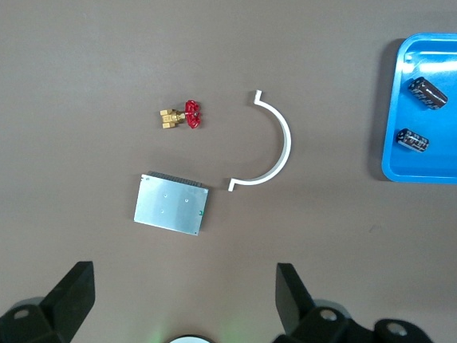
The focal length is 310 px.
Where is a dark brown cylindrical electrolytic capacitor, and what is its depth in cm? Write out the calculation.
Position in the image: (422, 88)
Edge pixels: (413, 80), (442, 106)
Apparent size = √((442 - 413)² + (106 - 80)²) = 39 px
Actual size ≈ 6.7 cm
Depth = focal length · actual size / apparent size = 310 · 6.7 / 39 = 53.3 cm
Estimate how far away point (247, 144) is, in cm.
60.4
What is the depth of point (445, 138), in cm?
58.3
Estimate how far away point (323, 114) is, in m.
0.59
